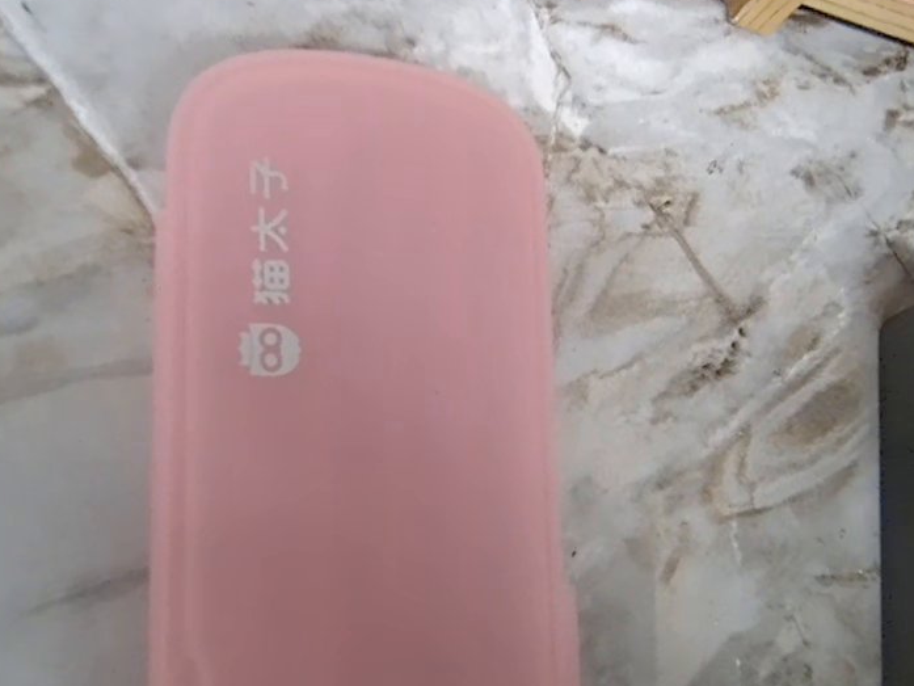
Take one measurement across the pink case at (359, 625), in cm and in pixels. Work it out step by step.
True size ≈ 7.5 cm
Edge pixels: (154, 625), (572, 625)
Size in the image = 572 - 154 = 418 px
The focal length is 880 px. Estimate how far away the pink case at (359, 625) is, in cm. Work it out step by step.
Distance = focal length × true size / size in the image = 880 × 7.5 / 418 = 15.8 cm
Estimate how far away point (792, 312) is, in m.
0.210
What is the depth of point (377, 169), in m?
0.165
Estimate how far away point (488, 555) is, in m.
0.162
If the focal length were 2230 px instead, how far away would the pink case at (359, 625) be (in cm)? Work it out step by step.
Distance = focal length × true size / size in the image = 2230 × 7.5 / 418 = 40.0 cm
